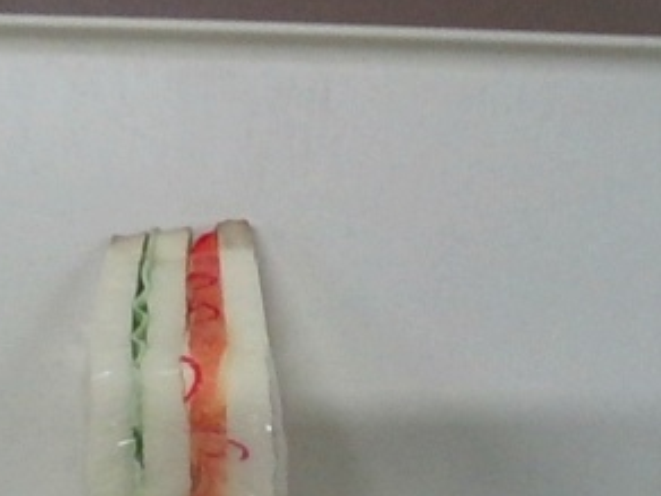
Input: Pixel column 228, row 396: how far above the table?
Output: Its height is 2.4 in.
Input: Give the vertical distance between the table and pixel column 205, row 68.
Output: It's 0.0 in up.
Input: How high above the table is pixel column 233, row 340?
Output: It's 2.0 in up.
